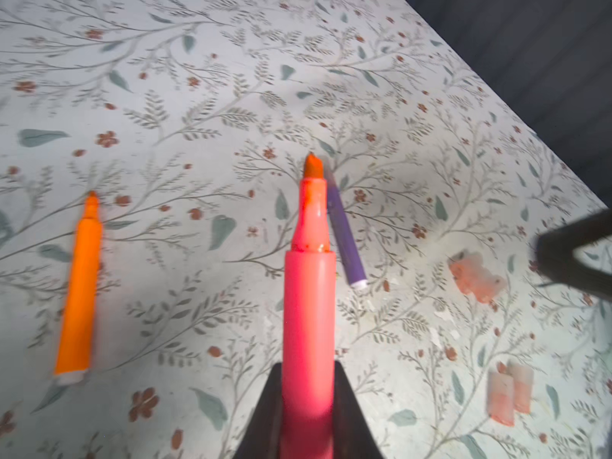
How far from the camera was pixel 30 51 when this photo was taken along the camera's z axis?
23.9cm

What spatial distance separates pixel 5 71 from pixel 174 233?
0.670 ft

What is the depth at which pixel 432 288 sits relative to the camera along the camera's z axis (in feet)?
0.851

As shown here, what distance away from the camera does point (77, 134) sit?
0.720ft

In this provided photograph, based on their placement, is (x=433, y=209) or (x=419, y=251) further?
(x=433, y=209)

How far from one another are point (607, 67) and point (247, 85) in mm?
564

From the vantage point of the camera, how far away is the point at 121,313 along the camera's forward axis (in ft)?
0.581

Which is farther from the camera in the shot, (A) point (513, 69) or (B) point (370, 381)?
(A) point (513, 69)

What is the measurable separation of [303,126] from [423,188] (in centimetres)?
16.1

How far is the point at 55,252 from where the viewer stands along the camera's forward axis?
180mm

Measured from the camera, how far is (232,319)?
0.196 metres

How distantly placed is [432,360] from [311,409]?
8.06 inches

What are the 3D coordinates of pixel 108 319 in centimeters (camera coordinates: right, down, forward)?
(-13.3, 5.7, 17.3)

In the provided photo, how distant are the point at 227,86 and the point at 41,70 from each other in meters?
0.163

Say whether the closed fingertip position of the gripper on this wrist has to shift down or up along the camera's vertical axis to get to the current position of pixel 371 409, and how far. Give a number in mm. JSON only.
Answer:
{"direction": "down", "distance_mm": 78}

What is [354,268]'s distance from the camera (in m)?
0.230

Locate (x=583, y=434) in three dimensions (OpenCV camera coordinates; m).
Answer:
(0.260, 0.179, 0.241)

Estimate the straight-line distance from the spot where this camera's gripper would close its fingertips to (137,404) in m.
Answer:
0.133

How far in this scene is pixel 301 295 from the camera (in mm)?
70

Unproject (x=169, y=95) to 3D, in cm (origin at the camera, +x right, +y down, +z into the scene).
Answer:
(-13.9, -12.8, 26.3)

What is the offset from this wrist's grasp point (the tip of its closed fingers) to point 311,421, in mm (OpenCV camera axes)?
(2, -4, -27)

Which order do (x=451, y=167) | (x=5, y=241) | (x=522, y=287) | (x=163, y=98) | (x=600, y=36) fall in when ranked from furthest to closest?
(x=600, y=36) > (x=451, y=167) > (x=522, y=287) > (x=163, y=98) > (x=5, y=241)

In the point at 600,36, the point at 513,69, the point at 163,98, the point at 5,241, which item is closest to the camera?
the point at 5,241

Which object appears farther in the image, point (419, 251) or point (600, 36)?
point (600, 36)

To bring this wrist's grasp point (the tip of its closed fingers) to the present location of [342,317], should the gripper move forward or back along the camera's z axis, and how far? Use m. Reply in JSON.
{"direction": "forward", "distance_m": 0.127}

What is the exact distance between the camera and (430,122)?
379 millimetres

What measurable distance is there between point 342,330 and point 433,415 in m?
0.096
